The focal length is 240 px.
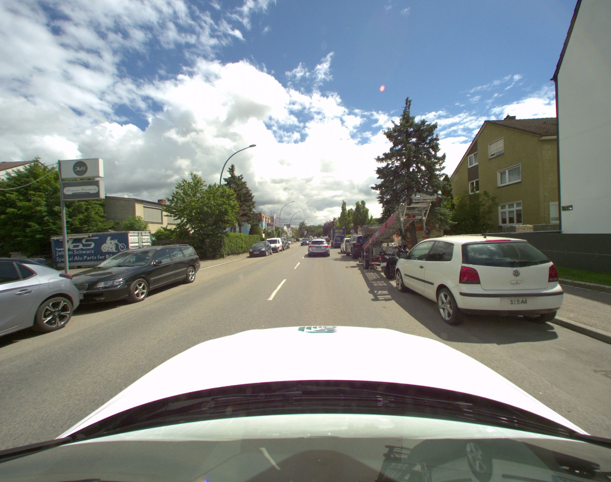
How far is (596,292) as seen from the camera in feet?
16.0

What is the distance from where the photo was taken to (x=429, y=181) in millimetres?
17263

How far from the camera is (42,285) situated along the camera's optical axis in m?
4.45

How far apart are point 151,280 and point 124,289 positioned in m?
1.19

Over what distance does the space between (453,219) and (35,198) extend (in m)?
35.0

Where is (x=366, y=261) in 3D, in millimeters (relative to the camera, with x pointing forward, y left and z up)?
(11081, -2882, -950)

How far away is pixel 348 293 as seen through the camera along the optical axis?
6540 millimetres

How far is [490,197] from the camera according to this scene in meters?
17.9

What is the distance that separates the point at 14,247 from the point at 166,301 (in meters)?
24.4

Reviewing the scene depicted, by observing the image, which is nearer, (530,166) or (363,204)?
(530,166)

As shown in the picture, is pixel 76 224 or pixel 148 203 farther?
pixel 148 203

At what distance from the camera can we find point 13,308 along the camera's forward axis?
3.97m

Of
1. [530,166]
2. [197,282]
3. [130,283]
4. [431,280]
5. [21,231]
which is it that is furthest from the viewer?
[21,231]

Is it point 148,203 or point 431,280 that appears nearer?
point 431,280

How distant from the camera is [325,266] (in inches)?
495

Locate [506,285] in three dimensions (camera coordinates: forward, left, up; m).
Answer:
(3.53, -3.09, -0.68)

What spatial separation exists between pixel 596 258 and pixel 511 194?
15.4m

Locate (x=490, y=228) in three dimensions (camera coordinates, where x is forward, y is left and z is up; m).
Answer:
(18.27, -14.76, 0.94)

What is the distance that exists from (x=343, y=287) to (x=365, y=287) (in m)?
0.66

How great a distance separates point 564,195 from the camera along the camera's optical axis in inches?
400

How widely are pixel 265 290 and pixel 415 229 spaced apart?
15.4 metres

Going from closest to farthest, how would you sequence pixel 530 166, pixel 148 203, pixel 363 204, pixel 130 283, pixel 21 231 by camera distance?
1. pixel 130 283
2. pixel 530 166
3. pixel 21 231
4. pixel 148 203
5. pixel 363 204

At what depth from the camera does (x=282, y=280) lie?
8669 mm
